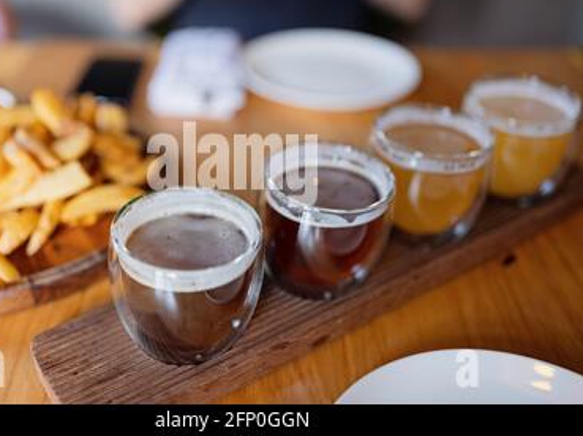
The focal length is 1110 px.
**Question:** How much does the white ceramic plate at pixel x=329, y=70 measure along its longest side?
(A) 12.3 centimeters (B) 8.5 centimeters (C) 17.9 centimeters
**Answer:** (C) 17.9 centimeters

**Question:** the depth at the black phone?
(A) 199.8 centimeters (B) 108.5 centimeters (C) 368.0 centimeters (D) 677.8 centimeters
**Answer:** (B) 108.5 centimeters

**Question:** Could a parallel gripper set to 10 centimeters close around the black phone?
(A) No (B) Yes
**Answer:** (B) Yes

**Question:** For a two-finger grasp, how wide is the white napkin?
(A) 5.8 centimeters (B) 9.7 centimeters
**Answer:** (B) 9.7 centimeters

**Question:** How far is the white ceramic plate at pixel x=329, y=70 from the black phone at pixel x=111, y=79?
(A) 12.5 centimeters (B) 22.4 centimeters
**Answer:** (B) 22.4 centimeters

